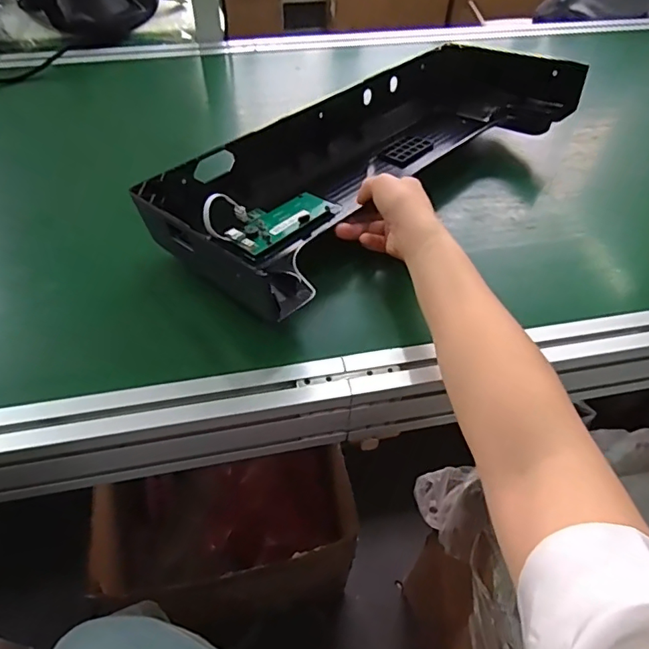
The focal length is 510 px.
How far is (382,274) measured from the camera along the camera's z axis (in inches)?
20.93

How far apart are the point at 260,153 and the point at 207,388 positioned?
271 mm

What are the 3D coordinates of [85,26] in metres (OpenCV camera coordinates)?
(-0.356, -0.443, 0.791)

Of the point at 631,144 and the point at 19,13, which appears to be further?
the point at 631,144

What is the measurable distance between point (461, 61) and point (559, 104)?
0.15m

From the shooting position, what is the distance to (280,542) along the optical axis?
2.947ft

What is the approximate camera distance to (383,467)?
1.08 metres

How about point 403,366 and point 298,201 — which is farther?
point 298,201

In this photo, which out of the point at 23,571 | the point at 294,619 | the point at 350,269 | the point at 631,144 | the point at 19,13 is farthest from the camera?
the point at 631,144

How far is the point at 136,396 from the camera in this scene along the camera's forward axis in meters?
0.40

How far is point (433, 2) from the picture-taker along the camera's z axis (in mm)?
2328

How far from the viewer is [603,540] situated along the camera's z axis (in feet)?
0.73

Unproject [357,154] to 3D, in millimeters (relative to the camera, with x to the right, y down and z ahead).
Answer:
(42, -209, 642)

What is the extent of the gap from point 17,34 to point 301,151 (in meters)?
0.56

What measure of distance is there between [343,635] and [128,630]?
67.7 centimetres

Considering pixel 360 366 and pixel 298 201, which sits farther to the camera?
pixel 298 201

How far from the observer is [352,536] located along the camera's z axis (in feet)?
2.48

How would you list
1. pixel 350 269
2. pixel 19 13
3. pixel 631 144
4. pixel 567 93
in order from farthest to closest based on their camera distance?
pixel 631 144
pixel 19 13
pixel 567 93
pixel 350 269

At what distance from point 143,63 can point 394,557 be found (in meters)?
1.01

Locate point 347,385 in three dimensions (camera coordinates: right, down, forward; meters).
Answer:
(0.020, 0.052, 0.422)

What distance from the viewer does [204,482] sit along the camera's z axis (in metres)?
1.01

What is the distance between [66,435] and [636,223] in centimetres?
165.6

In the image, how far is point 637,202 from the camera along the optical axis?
151.9 centimetres
